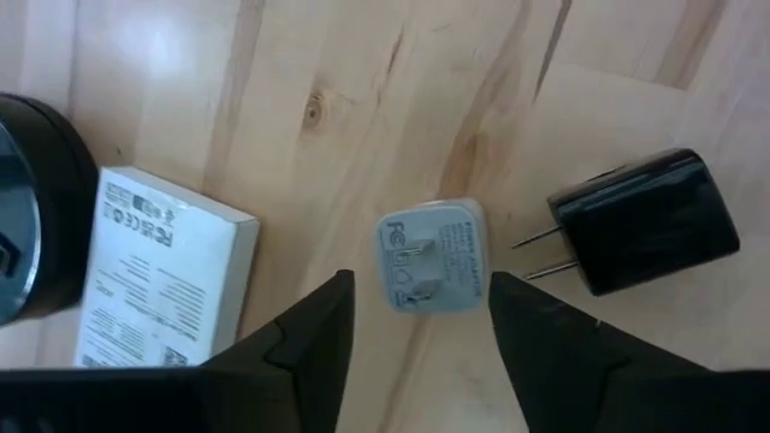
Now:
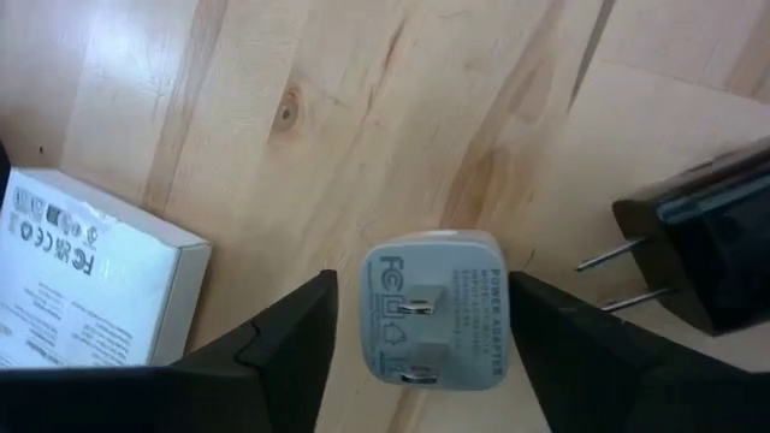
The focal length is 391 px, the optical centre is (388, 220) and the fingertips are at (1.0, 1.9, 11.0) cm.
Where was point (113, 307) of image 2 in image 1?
[189, 270]
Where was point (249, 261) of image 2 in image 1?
[290, 231]
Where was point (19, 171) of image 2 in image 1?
[107, 169]
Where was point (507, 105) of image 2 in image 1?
[485, 99]
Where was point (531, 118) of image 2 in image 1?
[505, 109]
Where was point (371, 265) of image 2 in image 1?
[381, 230]
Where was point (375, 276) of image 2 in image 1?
[385, 238]
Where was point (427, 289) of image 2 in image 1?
[422, 242]
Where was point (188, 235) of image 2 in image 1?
[242, 213]
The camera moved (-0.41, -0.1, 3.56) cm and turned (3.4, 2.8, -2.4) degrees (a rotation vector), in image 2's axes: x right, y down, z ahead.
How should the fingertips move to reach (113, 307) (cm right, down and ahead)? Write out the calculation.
Match in image 1: (189, 270)
Lens distortion: small
Without the rotation = (189, 270) rotated by (-3.4, -2.8, 2.4) degrees = (160, 286)
Disparity in x = 160 − 113 = 47 px
Pixels from centre = 160 − 388 = -228 px
Depth = (focal length × move right − pixels from centre × move ahead) / disparity = (391 × (-0.41) − (-228) × 3.56) / 47 = (-160.31 − (-811.68)) / 47 = 651.37 / 47 = 13.9 cm
Right of the camera = (x − centre x) × depth / focal length = (113 − 388) × 13.9 / 391 = -9.8 cm
Down from the camera = (y − centre y) × depth / focal length = (307 − 220) × 13.9 / 391 = 3.1 cm
Offset = (right, down, depth) − fingertips = (-9.8, 3.1, 13.9) − (1.0, 1.9, 11.0) = (-10.8, 1.2, 2.9) cm
Between the fingers? no
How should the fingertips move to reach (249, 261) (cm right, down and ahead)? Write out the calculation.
Match in image 1: (290, 231)
Lens distortion: small
Without the rotation = (290, 231) rotated by (-3.4, -2.8, 2.4) degrees = (268, 250)
Disparity in x = 268 − 249 = 19 px
Pixels from centre = 268 − 388 = -120 px
Depth = (focal length × move right − pixels from centre × move ahead) / disparity = (391 × (-0.41) − (-120) × 3.56) / 19 = (-160.31 − (-427.2)) / 19 = 266.89 / 19 = 14.0 cm
Right of the camera = (x − centre x) × depth / focal length = (249 − 388) × 14.0 / 391 = -5.0 cm
Down from the camera = (y − centre y) × depth / focal length = (261 − 220) × 14.0 / 391 = 1.5 cm
Offset = (right, down, depth) − fingertips = (-5.0, 1.5, 14.0) − (1.0, 1.9, 11.0) = (-6.0, -0.4, 3.0) cm
Between the fingers? no
